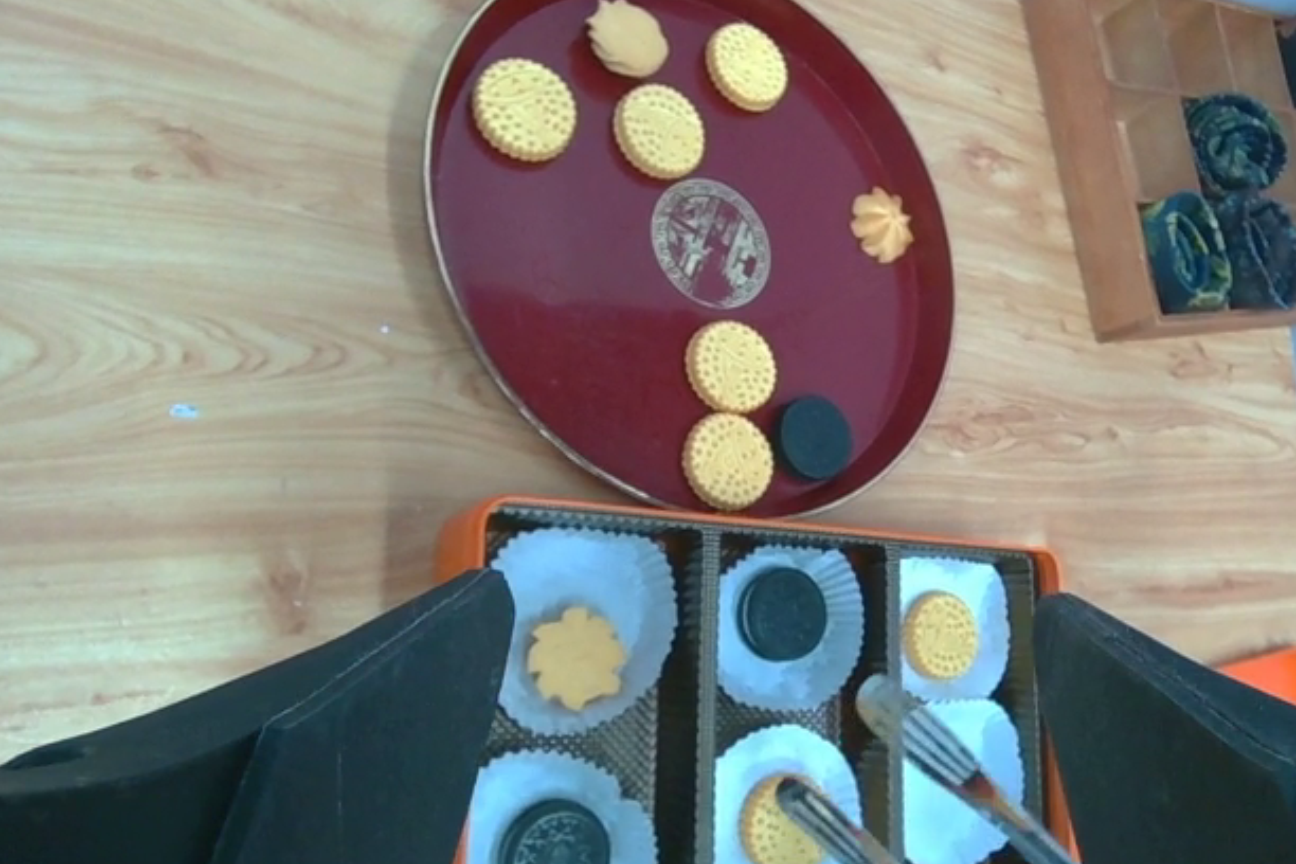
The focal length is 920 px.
Is the tan cookie @ <657, 123> narrow enough to grasp if the fingers open to 23 mm?
A: Yes
B: No
B
Imagine sliding the golden cookie @ <725, 460> to where the dark red plate @ <564, 234> is: how far left/right, up/down and forward/back does it go, by the camera's axes?
A: 76 mm to the right, 108 mm down and 16 mm back
B: 76 mm to the left, 108 mm down and 16 mm back
C: 76 mm to the right, 108 mm up and 16 mm back
D: 76 mm to the left, 108 mm up and 16 mm back
D
To get the tan cookie @ <657, 123> onto the black cookie @ <551, 862>, is the required image direction down or up?
A: down
B: up
A
Suppose the fingers open to 59 mm. Is the golden cookie @ <725, 460> too wide to slip between them?
A: No
B: Yes
A
